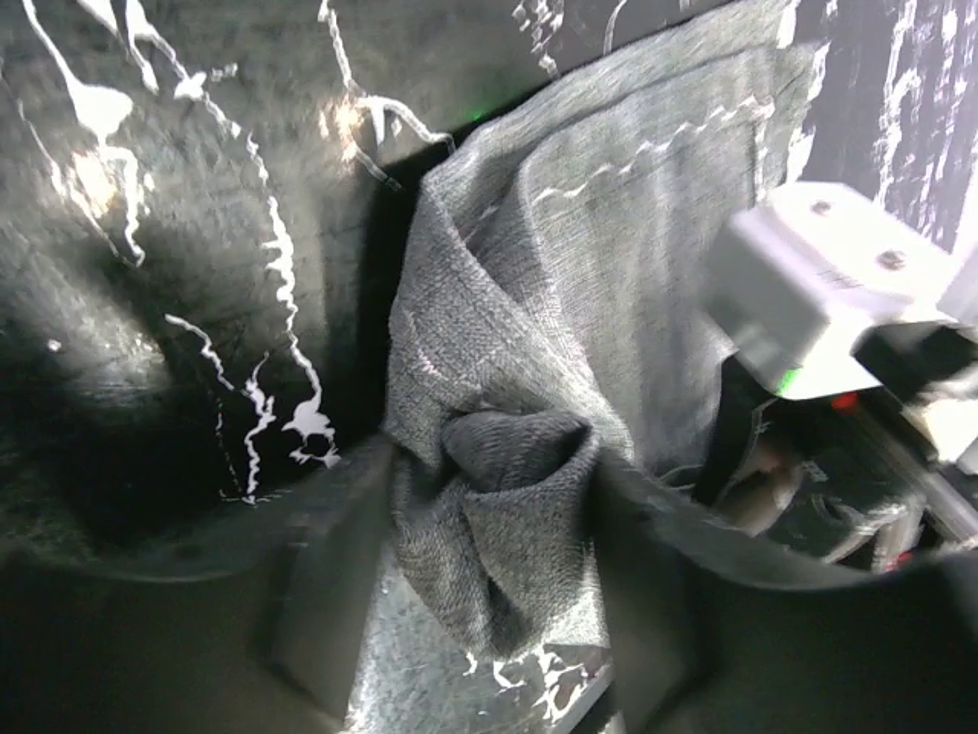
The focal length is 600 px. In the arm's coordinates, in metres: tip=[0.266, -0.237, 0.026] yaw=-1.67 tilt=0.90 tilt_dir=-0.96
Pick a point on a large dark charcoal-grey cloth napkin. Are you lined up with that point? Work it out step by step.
Large dark charcoal-grey cloth napkin: at (552, 337)
Spot straight below the gripper: (435, 426)
Offset right in the picture ≈ 0.007 m
Offset up in the picture ≈ 0.031 m
Picture right, in the arm's axes = (cos(yaw), sin(yaw)) = (cos(-1.67), sin(-1.67)) = (-0.099, -0.995)
Picture up, in the arm's axes = (-sin(yaw), cos(yaw)) = (0.995, -0.099)
Move = offset right × picture right + offset up × picture up = 0.007 × (-0.099, -0.995) + 0.031 × (0.995, -0.099) = (0.030, -0.010) m
Target = tip + move = (0.266, -0.237) + (0.030, -0.010) = (0.296, -0.247) m
Distance to move = √(0.030² + (-0.010)²) = 0.032 m
Lined up (within 0.02 m)? 0.032 ≥ 0.02, so no
